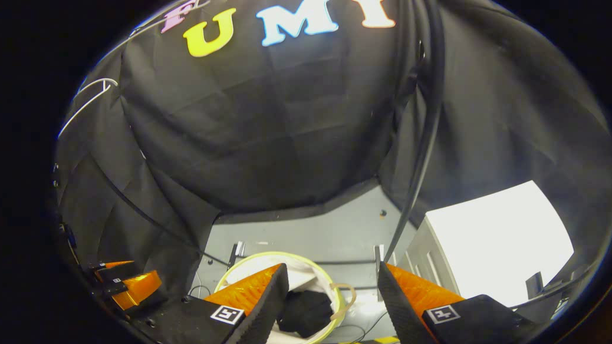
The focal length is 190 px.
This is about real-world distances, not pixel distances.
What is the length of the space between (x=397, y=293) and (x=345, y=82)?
89.4 centimetres

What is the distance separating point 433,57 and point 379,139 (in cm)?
90.9

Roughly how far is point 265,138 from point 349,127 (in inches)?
16.43

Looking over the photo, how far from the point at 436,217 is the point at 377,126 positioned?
0.708 meters

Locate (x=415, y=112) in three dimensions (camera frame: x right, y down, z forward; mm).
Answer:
(562, -377, 832)

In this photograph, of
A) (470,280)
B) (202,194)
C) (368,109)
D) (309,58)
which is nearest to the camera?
(470,280)

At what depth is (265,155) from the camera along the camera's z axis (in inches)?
37.27

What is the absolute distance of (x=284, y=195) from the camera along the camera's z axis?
1122 mm

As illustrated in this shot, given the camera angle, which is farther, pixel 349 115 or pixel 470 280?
pixel 349 115

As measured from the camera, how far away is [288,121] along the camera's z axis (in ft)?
2.834

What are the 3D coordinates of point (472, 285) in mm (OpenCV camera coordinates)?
(323, 253, 194)

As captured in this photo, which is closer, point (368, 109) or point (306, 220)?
point (368, 109)

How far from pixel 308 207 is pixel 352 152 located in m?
0.480

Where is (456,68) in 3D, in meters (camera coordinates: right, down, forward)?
(0.569, -0.512, 0.467)

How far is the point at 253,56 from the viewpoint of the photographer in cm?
69.1

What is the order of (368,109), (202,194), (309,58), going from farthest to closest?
(202,194)
(368,109)
(309,58)

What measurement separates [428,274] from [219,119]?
1.058 m

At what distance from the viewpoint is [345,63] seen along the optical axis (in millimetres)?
716

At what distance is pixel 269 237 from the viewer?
1.039m

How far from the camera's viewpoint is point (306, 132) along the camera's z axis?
0.900m

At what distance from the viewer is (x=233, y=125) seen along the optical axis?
83.9cm

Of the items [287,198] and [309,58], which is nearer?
[309,58]

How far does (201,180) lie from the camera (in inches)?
38.16
